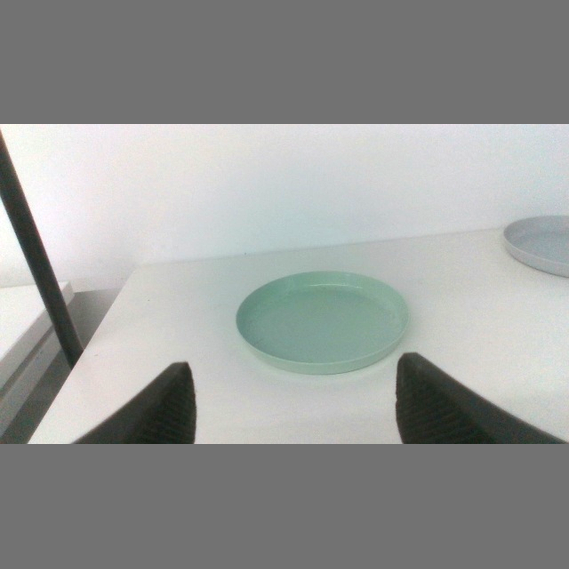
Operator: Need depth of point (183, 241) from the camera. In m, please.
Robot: Roughly 0.648 m.
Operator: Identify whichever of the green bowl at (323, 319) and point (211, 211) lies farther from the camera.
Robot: Point (211, 211).
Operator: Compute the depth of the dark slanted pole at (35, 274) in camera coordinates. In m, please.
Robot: Roughly 0.407 m.
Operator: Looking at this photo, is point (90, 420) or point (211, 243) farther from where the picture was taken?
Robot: Point (211, 243).
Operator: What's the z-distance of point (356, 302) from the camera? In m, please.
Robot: Roughly 0.493 m.
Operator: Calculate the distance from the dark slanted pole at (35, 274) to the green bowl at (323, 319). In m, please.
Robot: Roughly 0.306 m.
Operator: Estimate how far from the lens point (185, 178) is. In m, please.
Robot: Roughly 0.600 m.
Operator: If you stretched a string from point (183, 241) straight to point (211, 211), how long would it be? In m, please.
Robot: Roughly 0.069 m.
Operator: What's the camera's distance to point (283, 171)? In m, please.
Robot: Roughly 0.604 m.
